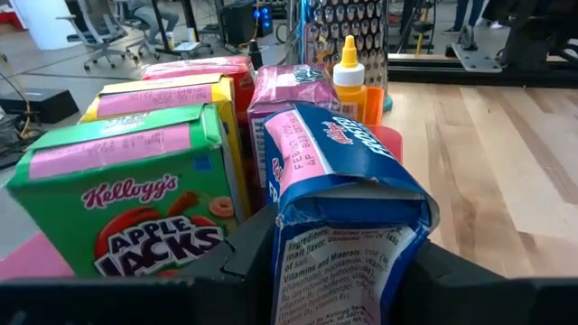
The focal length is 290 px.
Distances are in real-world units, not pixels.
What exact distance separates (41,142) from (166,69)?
0.312ft

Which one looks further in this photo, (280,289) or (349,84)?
(349,84)

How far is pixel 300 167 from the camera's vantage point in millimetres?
74

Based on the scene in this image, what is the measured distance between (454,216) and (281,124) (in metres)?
0.199

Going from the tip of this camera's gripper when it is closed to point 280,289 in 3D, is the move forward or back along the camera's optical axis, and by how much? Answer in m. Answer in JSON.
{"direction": "back", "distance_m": 0.039}

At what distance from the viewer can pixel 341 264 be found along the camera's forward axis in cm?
7.0

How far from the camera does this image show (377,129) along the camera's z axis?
0.752 feet

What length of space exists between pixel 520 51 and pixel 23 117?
3.439 metres

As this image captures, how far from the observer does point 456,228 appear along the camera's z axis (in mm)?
224

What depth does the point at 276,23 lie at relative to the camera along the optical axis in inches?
173.30

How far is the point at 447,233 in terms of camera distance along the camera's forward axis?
0.222 meters

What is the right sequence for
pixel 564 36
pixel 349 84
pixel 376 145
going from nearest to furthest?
pixel 376 145 → pixel 349 84 → pixel 564 36

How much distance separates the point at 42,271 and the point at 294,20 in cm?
34.2

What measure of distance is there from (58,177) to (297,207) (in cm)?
8.6

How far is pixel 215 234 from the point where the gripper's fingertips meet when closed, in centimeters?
4.5

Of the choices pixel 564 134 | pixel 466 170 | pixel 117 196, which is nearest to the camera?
pixel 117 196

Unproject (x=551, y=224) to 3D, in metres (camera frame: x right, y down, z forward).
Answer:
(0.199, 0.045, 0.222)

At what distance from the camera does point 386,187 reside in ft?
0.226

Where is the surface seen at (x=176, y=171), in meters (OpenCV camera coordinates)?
(-0.042, 0.002, 0.106)

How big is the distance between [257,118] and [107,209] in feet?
0.225

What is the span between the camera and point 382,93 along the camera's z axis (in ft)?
1.012

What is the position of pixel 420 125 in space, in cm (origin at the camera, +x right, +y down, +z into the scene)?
(16.2, -5.0, 36.6)

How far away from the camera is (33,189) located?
0.097 metres

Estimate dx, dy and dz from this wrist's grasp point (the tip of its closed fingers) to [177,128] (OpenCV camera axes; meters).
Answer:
(-0.054, -0.033, 0.002)

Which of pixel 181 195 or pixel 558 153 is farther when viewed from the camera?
pixel 558 153

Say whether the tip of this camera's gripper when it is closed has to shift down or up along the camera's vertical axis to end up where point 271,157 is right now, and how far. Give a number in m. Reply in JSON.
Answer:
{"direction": "up", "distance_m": 0.022}

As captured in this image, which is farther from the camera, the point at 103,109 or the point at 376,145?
the point at 103,109
